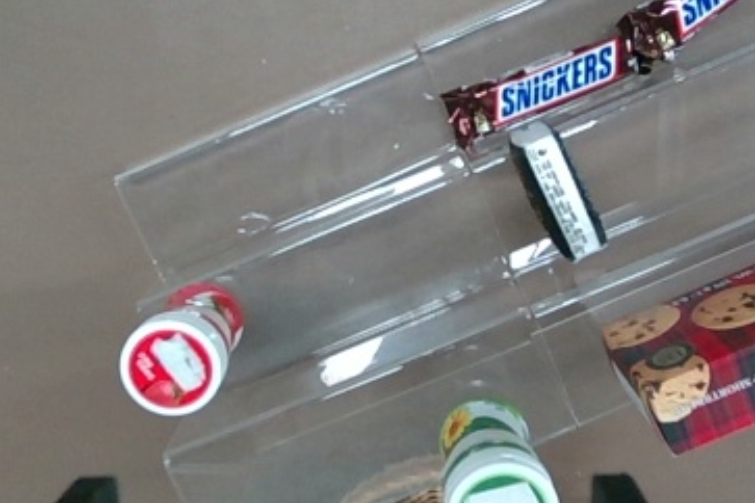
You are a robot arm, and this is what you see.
- Would a 2 cm slot accommodate the small black packet widthwise? Return a boolean.
- false
- Could you check which is nearer to the camera, the green-lidded cup located at 491,493 or the small black packet?
- The green-lidded cup is closer.
- Give me a length estimate for the small black packet. In cm, please.
- 8.4 cm.
- Give the depth of the red-lidded cup located at 171,358 relative to the camera. In cm, please.
- The depth is 40.8 cm.
